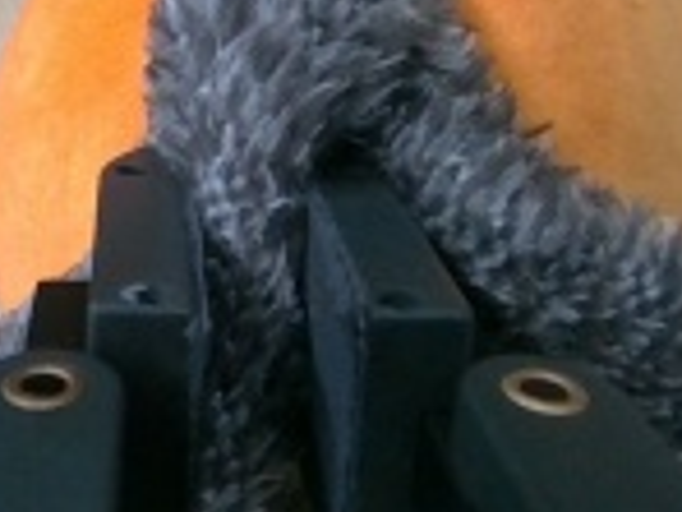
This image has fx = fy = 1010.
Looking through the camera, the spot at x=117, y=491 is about 0.059 metres away.
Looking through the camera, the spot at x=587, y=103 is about 0.137 metres away.
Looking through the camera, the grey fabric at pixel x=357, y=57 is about 0.095 metres away.
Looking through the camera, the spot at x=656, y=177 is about 0.144 metres away.
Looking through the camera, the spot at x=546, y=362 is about 0.076 metres away.
